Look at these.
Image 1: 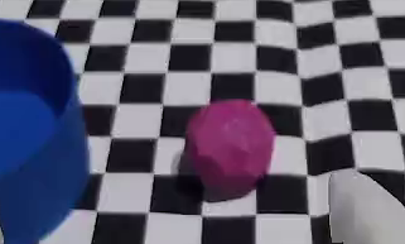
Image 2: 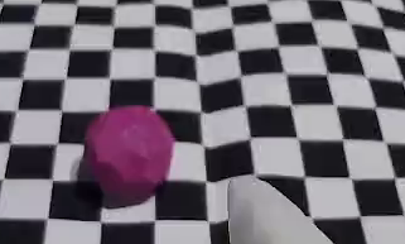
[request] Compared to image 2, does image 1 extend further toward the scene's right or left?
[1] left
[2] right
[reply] [1]
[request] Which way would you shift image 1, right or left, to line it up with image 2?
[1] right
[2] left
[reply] [2]
